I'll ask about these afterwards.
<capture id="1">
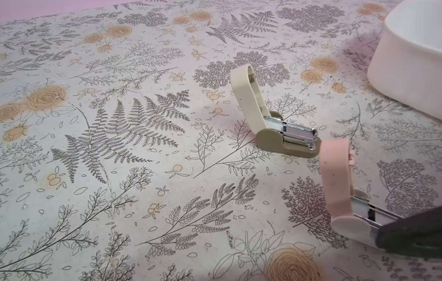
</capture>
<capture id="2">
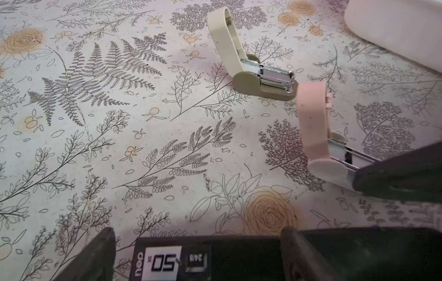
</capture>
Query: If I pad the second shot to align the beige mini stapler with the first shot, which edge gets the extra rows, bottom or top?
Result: top
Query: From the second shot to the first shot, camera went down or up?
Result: up
